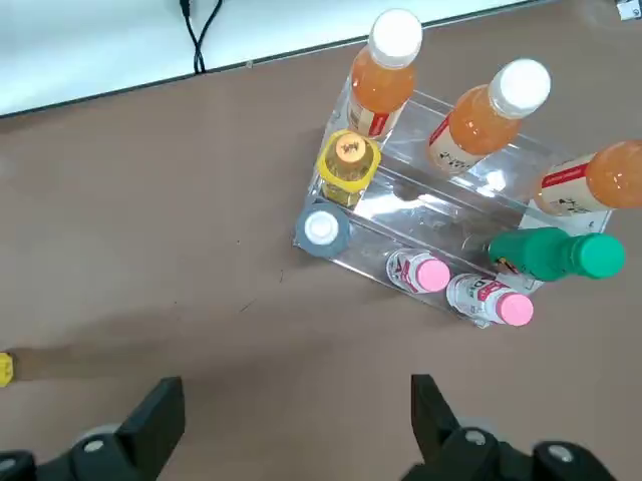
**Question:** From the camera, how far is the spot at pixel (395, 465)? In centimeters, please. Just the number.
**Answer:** 66.5

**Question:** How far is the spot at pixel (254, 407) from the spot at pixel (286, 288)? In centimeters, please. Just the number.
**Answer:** 21.6

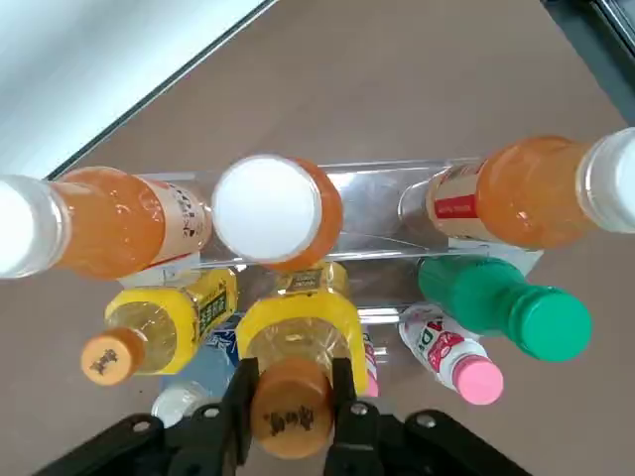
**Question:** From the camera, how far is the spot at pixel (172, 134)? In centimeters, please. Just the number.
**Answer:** 51.5

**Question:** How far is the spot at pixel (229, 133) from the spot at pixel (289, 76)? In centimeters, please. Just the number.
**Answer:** 10.9

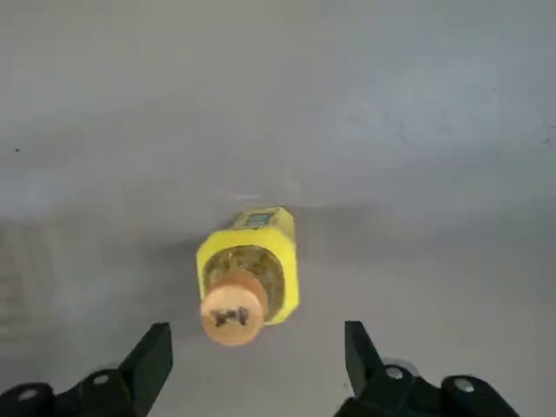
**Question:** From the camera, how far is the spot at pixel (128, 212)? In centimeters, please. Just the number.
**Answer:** 37.3

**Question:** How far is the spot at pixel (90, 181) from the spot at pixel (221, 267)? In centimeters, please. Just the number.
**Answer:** 26.9

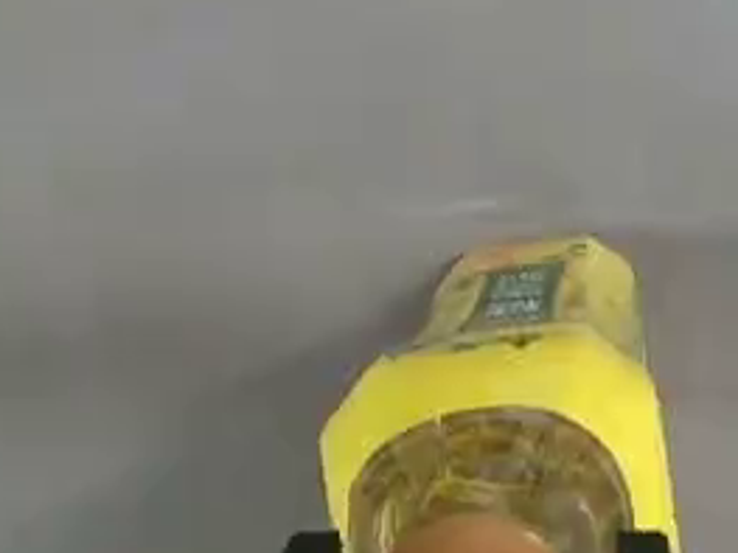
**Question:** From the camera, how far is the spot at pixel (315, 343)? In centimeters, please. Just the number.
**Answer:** 36.8

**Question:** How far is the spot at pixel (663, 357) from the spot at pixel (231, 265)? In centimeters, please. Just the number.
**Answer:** 14.5

